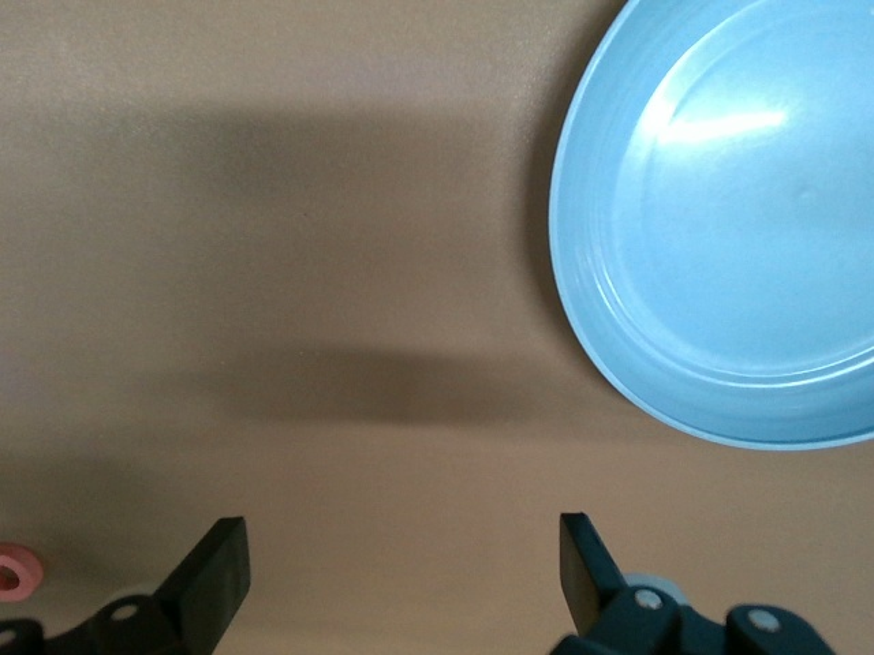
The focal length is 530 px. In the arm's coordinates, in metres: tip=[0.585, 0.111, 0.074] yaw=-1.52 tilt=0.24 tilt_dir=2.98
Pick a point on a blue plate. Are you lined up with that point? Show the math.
Blue plate: pixel (723, 220)
Going straight down, the gripper lands at: (423, 403)
Error right in the image ≈ 0.116 m
Error up in the image ≈ 0.081 m
Image right, in the arm's axes = (cos(yaw), sin(yaw)) = (cos(-1.52), sin(-1.52)) = (0.051, -0.999)
Image up, in the arm's axes = (-sin(yaw), cos(yaw)) = (0.999, 0.051)
Move = error right * image right + error up * image up = 0.116 * (0.051, -0.999) + 0.081 * (0.999, 0.051) = (0.087, -0.112) m
New position = tip + move = (0.585, 0.111) + (0.087, -0.112) = (0.672, -0.001) m
Length of the move = sqrt(0.087^2 + (-0.112)^2) = 0.142 m
Lined up (within 0.02 m)? 0.142 >= 0.02, so no
